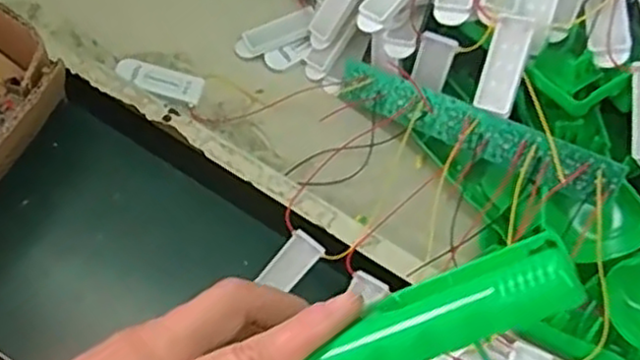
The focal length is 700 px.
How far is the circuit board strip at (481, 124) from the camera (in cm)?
40.3
